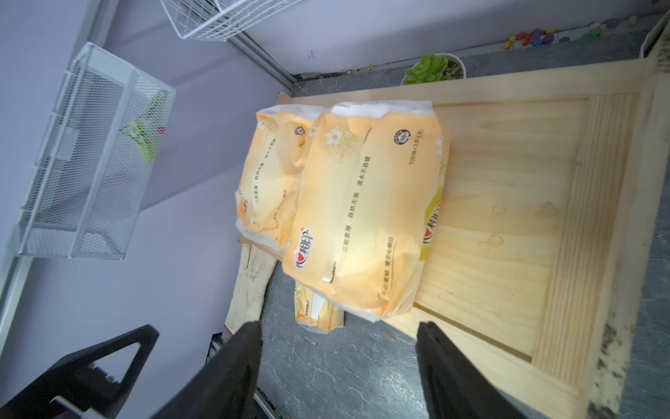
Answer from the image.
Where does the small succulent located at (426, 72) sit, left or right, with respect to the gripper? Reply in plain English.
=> Relative to the gripper, the small succulent located at (426, 72) is on the right.
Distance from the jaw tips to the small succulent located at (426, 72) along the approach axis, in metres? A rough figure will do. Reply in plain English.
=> The approach-axis offset between the TCP and the small succulent located at (426, 72) is 0.29m.
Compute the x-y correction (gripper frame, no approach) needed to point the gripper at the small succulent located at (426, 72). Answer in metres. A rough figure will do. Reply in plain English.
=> In the gripper's own frame, pointing the fingers straight at the small succulent located at (426, 72) calls for a shift of 0.12m to the right and 0.09m up.
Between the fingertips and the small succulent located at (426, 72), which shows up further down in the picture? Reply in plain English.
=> In the picture, the fingertips appear further down.
